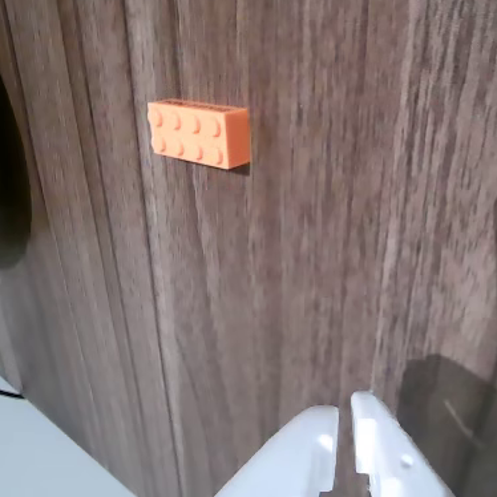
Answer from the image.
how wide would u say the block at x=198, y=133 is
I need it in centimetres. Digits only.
1.8
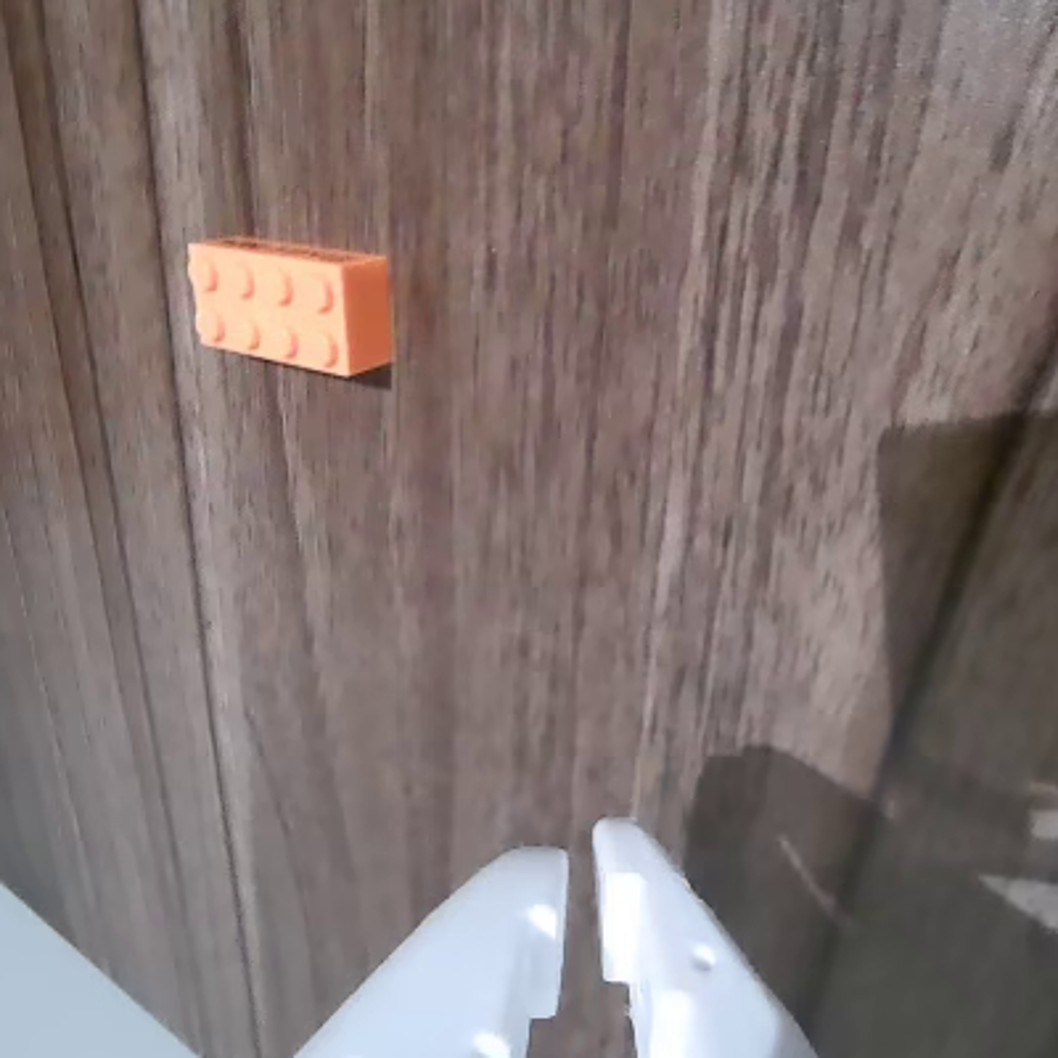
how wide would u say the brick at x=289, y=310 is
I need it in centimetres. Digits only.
1.8
